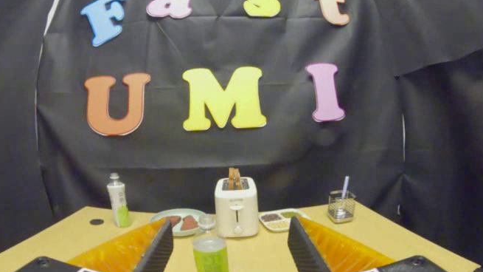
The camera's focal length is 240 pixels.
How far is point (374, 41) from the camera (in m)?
1.029
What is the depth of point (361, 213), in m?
0.707
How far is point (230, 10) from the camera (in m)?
1.017
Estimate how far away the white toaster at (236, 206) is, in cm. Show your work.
True size: about 11.7 cm
Edges: (215, 208), (257, 206)
Size in the image = sqrt((257 - 215)^2 + (208 - 206)^2) = 42 px
Distance from the camera = focal length * true size / size in the image = 240 * 11.7 / 42 = 66.9 cm
